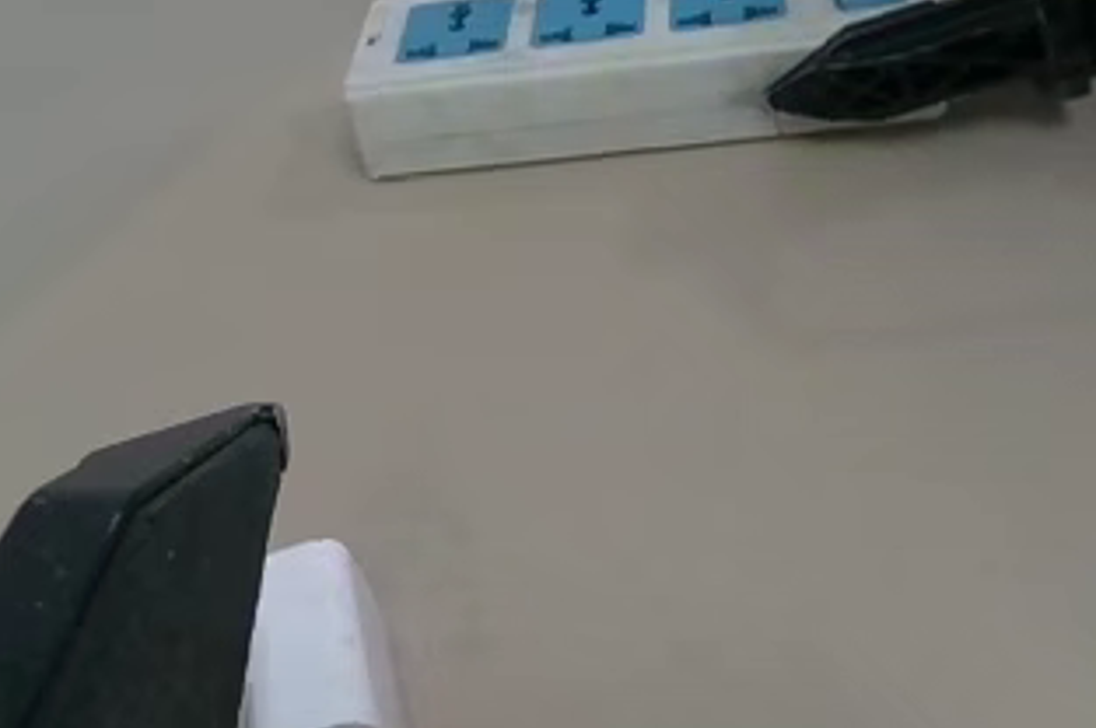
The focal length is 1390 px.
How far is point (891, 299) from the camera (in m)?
0.343
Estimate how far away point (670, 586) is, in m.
0.292
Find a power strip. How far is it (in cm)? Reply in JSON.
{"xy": [604, 64], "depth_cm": 38.5}
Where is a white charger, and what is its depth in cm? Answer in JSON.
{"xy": [327, 701], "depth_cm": 24.3}
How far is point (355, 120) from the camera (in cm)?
40.0
